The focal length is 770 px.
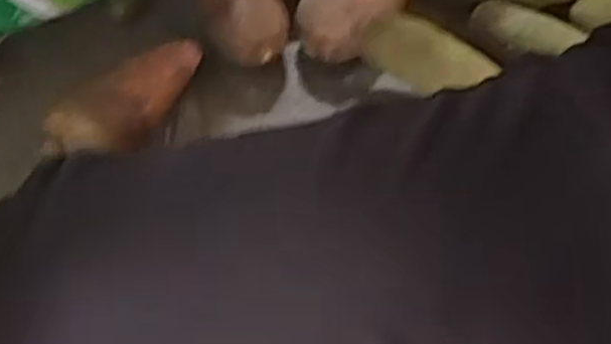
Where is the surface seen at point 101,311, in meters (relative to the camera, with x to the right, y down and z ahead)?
(-0.071, 0.048, 0.264)

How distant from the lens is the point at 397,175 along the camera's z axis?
321mm

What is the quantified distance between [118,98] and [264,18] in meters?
0.14

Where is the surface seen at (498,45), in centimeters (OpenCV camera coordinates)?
(17.8, -11.6, 72.1)

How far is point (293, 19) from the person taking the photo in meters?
0.74

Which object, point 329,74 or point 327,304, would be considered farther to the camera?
point 329,74

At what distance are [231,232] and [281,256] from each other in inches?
0.82

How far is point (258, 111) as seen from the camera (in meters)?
0.76

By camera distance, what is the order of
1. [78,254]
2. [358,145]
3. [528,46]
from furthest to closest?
[528,46] > [358,145] > [78,254]

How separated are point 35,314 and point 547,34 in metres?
0.59

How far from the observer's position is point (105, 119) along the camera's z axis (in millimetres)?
650

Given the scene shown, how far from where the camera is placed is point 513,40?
2.382 feet

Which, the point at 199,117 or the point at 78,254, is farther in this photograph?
the point at 199,117

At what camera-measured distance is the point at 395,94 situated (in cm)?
73.8

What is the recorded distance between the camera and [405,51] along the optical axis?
673 millimetres

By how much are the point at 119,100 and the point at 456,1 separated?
0.33 meters

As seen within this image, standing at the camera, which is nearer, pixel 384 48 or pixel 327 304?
pixel 327 304

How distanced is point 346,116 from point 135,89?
36.6cm

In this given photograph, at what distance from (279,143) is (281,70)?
454 millimetres

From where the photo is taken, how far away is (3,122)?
760mm

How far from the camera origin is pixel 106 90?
25.56 inches

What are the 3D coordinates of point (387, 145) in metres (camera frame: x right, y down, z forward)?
(0.035, -0.011, 0.331)

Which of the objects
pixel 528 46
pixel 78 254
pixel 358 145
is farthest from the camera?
pixel 528 46
